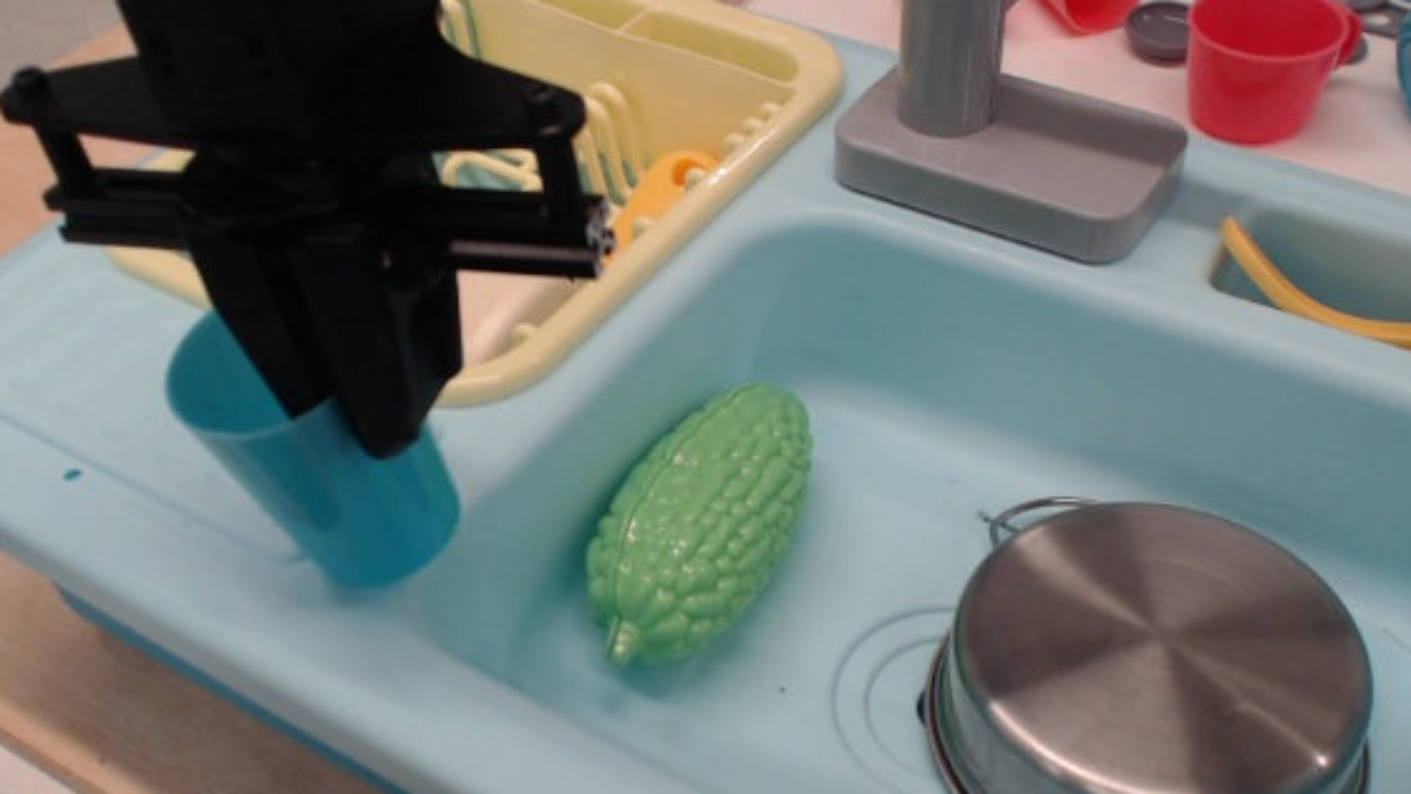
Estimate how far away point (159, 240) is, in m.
0.266
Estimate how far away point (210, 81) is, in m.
0.230
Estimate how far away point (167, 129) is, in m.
0.239
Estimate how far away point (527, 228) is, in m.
0.242
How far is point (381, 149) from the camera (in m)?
0.232
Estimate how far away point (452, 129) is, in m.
0.229
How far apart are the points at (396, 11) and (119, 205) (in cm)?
6.0
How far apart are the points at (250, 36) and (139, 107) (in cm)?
3.5
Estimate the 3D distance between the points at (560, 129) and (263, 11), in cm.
4.5
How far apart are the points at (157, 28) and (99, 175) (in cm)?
5.1
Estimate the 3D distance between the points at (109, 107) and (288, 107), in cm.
3.8
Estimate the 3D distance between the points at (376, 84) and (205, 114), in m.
0.026
